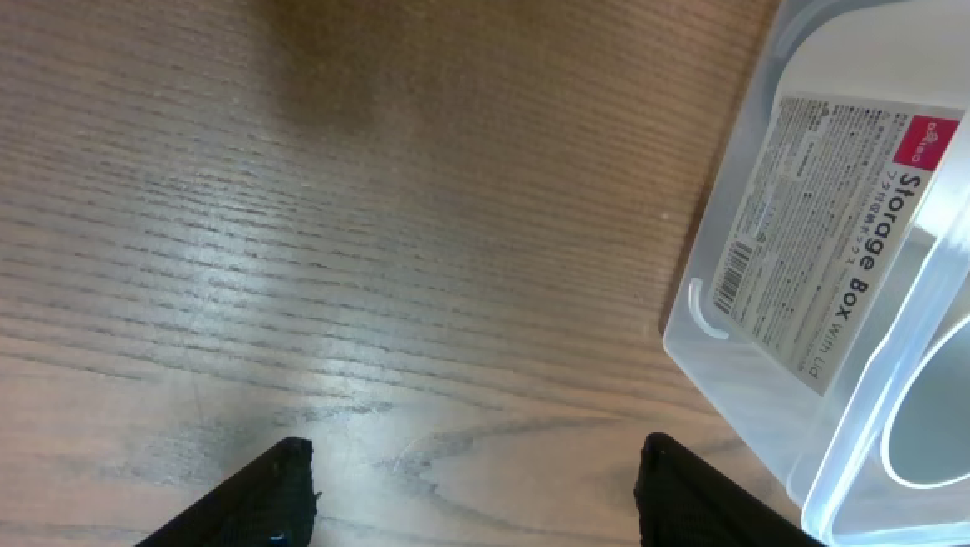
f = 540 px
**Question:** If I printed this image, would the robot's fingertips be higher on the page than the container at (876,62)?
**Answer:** no

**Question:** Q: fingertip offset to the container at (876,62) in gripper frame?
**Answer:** 110 millimeters to the right, 60 millimeters up and 85 millimeters forward

